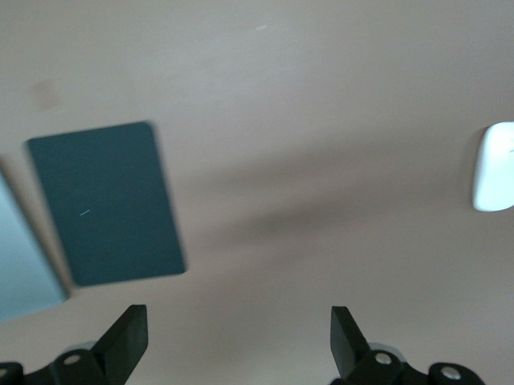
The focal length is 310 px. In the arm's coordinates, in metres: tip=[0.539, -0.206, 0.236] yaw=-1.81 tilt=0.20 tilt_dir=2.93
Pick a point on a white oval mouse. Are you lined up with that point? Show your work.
White oval mouse: at (493, 188)
Going straight down, the gripper lands at: (249, 190)
Offset right in the image ~ 0.314 m
Offset up in the image ~ -0.004 m
Image right, in the arm's axes = (cos(yaw), sin(yaw)) = (cos(-1.81), sin(-1.81)) = (-0.237, -0.972)
Image up, in the arm's axes = (-sin(yaw), cos(yaw)) = (0.972, -0.237)
Move = offset right * image right + offset up * image up = 0.314 * (-0.237, -0.972) + (-0.004) * (0.972, -0.237) = (-0.078, -0.304) m
Target = tip + move = (0.539, -0.206) + (-0.078, -0.304) = (0.461, -0.510) m
Length of the move = sqrt((-0.078)**2 + (-0.304)**2) = 0.314 m
Lined up (within 0.02 m)? 0.314 >= 0.02, so no
